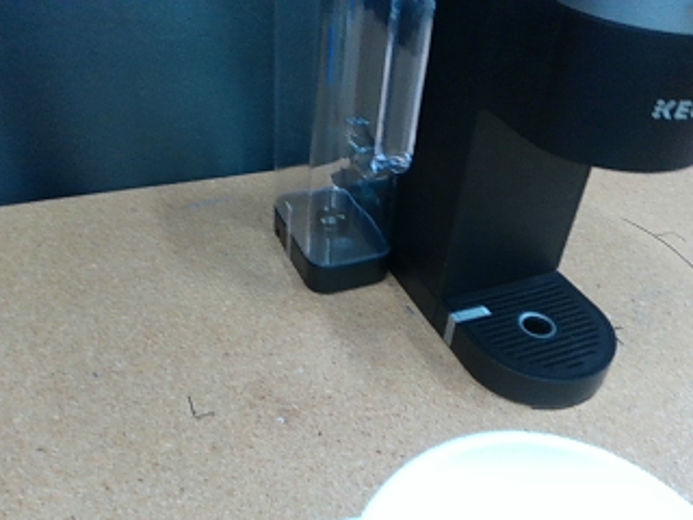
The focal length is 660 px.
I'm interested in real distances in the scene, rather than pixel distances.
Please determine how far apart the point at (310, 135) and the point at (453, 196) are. Roughly 113 mm.
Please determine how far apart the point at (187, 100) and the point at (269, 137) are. Roughly 97 mm.
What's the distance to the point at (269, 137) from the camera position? Roughly 705 mm.
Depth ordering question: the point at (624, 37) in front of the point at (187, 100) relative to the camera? Yep.
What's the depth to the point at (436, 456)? Roughly 127 mm.
